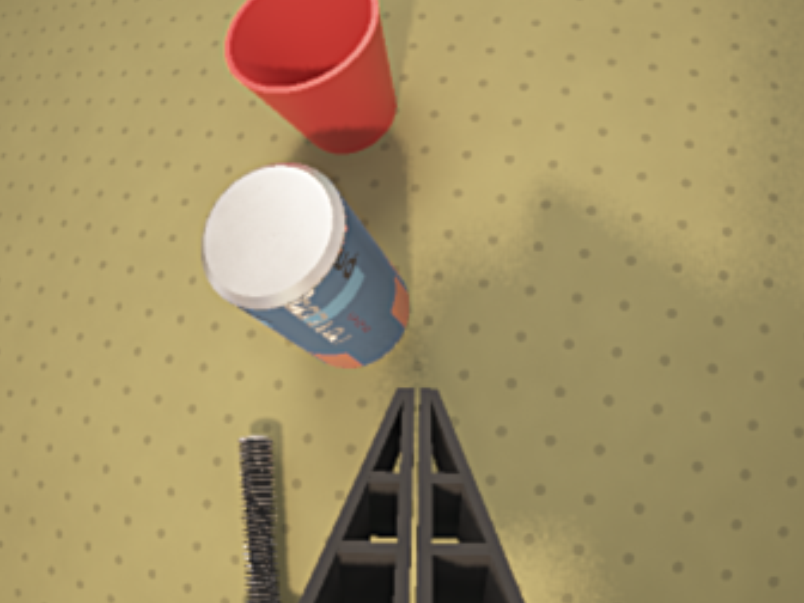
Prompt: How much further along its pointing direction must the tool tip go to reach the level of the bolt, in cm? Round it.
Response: 8 centimetres

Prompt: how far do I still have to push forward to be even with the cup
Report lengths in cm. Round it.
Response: 32 centimetres

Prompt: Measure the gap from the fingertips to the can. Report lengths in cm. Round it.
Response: 13 centimetres

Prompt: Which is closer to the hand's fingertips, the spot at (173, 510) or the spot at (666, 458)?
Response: the spot at (666, 458)

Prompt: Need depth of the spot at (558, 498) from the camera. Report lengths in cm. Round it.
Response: 34 centimetres

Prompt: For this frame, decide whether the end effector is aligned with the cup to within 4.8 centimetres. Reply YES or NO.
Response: NO

